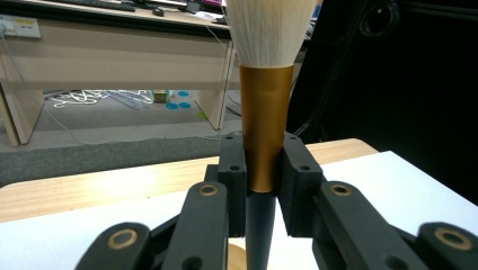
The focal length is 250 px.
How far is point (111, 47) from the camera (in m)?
1.321
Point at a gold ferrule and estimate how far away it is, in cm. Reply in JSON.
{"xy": [266, 82], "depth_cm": 7.8}
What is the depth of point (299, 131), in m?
1.645
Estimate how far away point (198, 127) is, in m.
1.930
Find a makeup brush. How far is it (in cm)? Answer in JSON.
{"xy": [267, 23], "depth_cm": 6.8}
